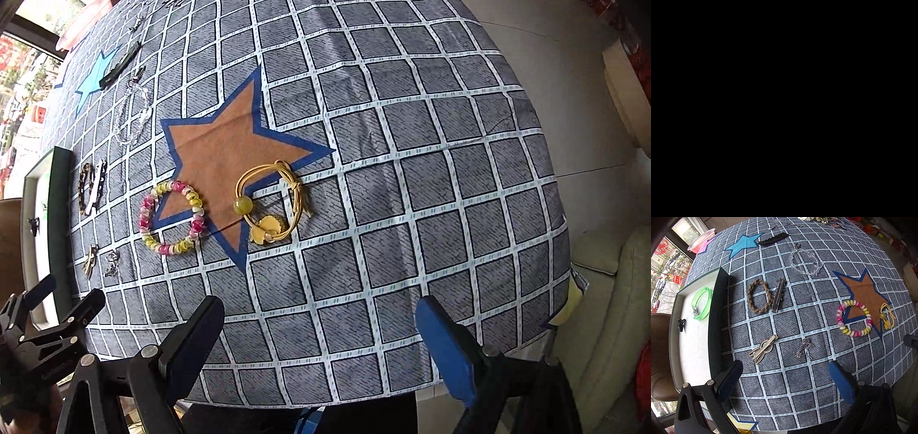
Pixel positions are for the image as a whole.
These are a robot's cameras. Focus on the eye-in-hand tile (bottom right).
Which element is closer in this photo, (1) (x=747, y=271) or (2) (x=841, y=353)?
(2) (x=841, y=353)

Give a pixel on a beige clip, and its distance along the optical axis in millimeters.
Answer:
(763, 349), 150 millimeters

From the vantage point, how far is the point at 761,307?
0.533ft

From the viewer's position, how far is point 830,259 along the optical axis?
16.4 centimetres

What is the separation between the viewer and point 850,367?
135mm

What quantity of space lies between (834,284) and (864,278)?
8.7cm

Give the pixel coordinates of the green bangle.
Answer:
(701, 304)

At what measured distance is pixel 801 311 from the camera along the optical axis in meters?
0.155

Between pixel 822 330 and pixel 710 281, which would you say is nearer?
pixel 822 330

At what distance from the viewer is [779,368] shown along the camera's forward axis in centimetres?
14.7

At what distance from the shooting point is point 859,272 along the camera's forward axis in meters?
0.154

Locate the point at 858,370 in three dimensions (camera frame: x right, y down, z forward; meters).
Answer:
(0.124, 0.066, 0.133)

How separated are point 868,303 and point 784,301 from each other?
16.1 centimetres

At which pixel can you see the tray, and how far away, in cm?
(715, 310), 14.8 cm

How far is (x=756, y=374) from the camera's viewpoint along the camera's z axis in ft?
0.488

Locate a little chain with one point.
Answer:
(803, 349)

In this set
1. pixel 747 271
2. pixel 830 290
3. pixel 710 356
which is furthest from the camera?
pixel 747 271

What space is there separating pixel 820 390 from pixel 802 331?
0.098m

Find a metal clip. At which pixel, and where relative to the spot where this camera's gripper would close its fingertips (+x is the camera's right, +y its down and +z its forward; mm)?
(778, 295), offset (-12, -90, 24)

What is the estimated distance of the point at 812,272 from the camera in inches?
6.20

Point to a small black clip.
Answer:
(681, 324)

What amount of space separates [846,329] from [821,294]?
6.8 centimetres

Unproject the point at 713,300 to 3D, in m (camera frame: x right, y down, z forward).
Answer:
(-0.125, -0.053, 0.140)
